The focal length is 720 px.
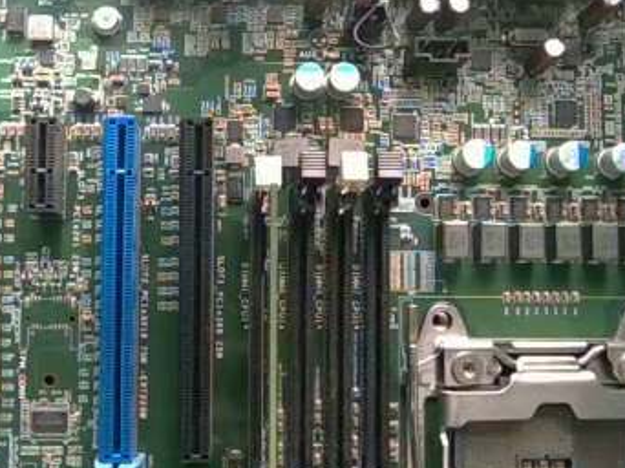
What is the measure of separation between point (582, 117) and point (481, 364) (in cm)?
7.7

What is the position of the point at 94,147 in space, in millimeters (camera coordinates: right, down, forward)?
(-61, -24, 196)

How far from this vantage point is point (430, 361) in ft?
0.658

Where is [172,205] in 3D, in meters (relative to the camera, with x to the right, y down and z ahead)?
(-0.039, -0.008, 0.198)

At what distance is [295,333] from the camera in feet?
0.648

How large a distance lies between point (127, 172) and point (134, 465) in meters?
0.077

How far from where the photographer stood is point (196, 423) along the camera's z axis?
0.618 feet

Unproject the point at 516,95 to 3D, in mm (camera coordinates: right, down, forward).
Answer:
(57, -39, 213)

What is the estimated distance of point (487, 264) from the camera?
0.682ft

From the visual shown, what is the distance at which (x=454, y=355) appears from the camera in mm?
199

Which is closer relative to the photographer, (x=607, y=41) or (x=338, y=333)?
(x=338, y=333)

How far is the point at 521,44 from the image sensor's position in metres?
0.214

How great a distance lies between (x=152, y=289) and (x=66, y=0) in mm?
85

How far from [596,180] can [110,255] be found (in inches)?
5.43

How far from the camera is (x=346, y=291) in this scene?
0.656 ft

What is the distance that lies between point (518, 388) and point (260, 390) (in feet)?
0.227

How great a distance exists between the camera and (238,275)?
199 mm

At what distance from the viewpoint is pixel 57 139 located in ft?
0.621

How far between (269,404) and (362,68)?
0.097m

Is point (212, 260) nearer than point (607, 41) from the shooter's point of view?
Yes
